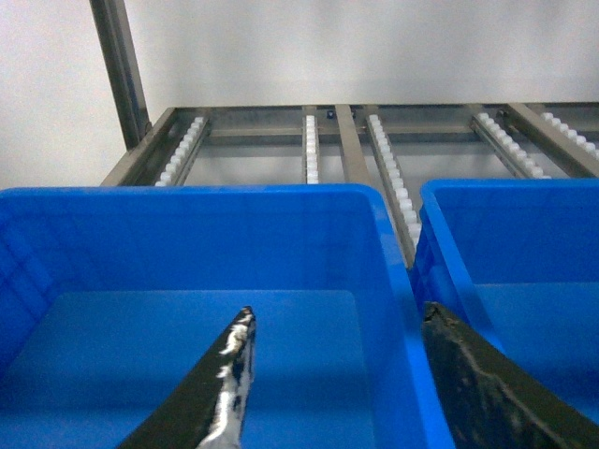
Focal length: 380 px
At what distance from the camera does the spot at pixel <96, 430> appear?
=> 14.6 in
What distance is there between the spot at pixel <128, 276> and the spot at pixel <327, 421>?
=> 11.7 in
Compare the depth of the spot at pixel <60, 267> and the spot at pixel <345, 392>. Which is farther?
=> the spot at pixel <60, 267>
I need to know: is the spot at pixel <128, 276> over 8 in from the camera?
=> yes
